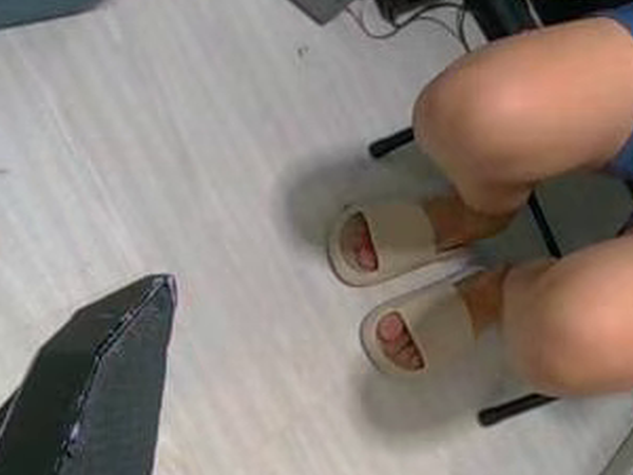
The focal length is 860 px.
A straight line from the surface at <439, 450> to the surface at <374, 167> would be 398 mm long.
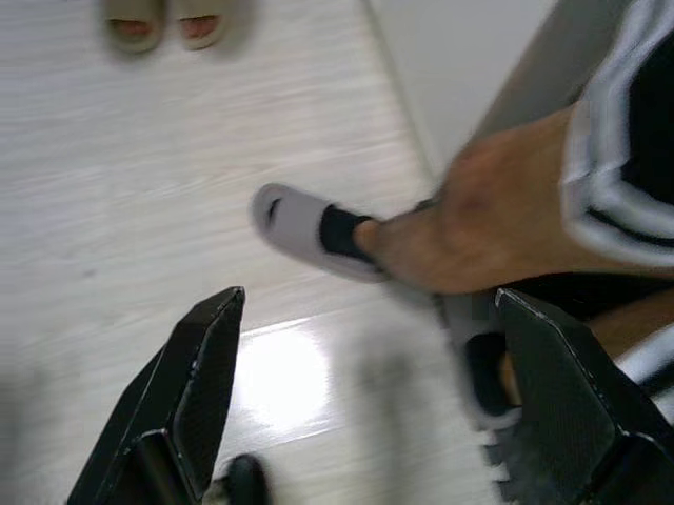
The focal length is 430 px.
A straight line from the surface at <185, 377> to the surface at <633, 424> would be 75 mm long.
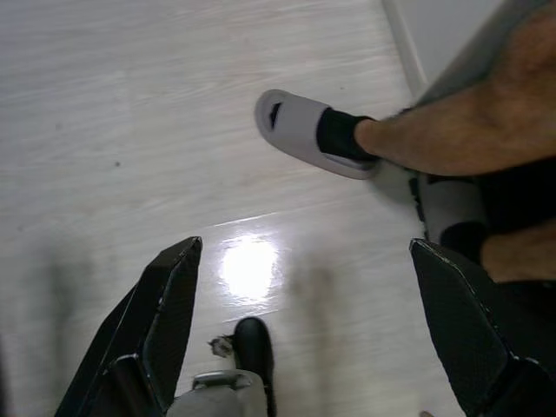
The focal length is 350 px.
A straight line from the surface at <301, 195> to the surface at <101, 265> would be 410 mm long.
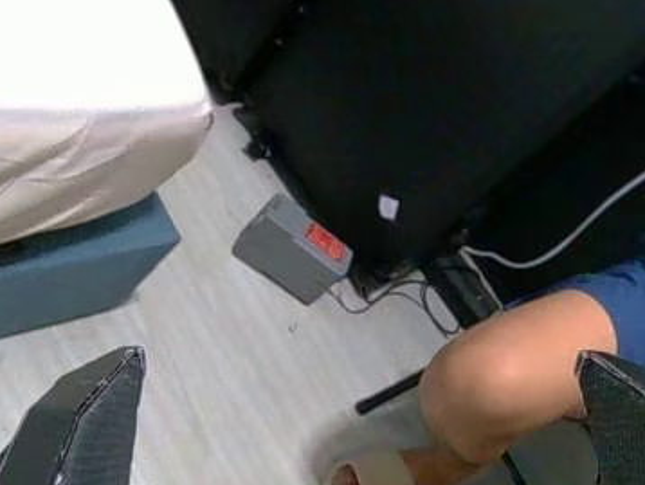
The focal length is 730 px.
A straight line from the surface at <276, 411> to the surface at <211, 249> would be 297 mm long.
